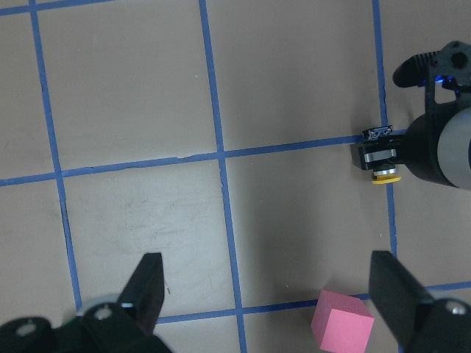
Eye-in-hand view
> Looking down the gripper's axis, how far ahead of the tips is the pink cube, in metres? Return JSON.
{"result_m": 0.259}
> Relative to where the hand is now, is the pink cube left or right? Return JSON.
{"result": "right"}
